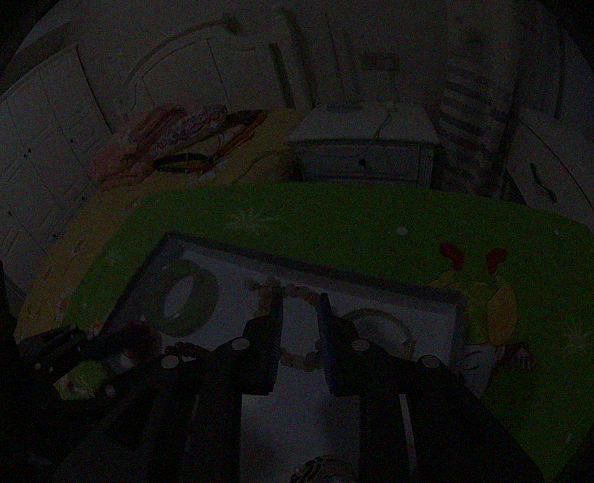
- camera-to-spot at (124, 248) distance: 30 cm
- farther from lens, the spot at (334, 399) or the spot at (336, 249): the spot at (336, 249)
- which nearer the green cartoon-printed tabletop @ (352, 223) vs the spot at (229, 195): the green cartoon-printed tabletop @ (352, 223)
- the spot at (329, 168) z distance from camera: 80 cm
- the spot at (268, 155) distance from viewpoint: 76 cm
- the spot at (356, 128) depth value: 70 cm
